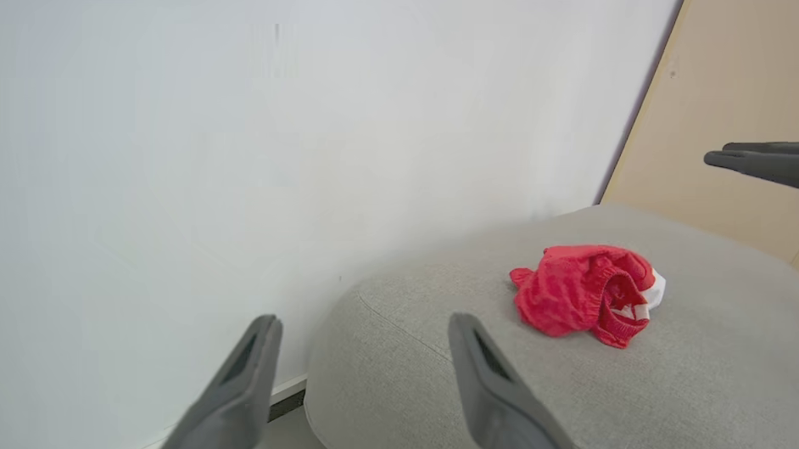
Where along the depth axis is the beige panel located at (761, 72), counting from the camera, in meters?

Roughly 0.944 m.

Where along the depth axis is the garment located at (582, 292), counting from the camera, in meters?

Roughly 0.428 m.

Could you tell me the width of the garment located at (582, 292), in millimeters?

Roughly 94 mm.

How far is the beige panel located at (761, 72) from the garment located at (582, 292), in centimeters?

Roughly 103.9 cm.

